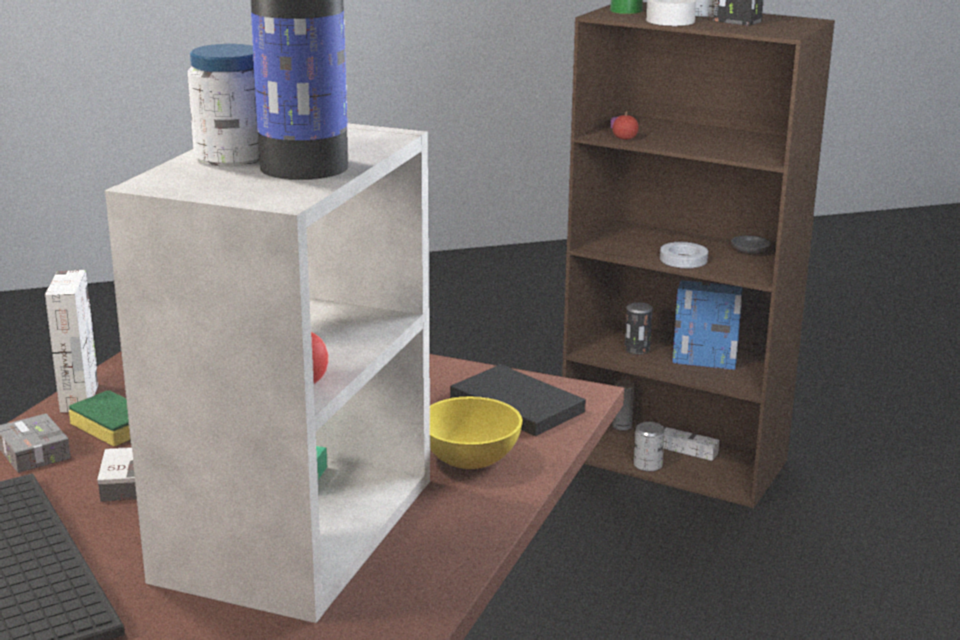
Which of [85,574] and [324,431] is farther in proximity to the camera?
[324,431]

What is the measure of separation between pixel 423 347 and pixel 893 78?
4260 mm

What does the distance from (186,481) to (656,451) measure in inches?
88.18

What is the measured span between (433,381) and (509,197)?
3.20 metres

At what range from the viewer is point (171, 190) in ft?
4.18

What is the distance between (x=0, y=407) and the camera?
12.548 ft

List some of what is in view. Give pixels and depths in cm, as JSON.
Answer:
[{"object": "jar", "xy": [224, 105], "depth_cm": 132.0}, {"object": "bowl", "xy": [472, 428], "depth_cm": 173.8}]

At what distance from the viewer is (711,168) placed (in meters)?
3.40

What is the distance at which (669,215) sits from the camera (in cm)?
349.8

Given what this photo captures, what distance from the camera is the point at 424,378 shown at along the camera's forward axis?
1579 mm

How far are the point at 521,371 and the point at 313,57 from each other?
77.8cm

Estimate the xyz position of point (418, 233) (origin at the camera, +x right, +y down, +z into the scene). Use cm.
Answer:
(-6.9, -9.7, 150.9)

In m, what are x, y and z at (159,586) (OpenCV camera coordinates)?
(-0.341, 0.283, 1.436)

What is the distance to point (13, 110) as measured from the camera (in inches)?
174.57

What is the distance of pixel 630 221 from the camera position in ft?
11.67

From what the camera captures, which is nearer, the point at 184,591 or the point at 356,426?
the point at 184,591

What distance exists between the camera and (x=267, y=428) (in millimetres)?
1308

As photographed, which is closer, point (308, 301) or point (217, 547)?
point (308, 301)
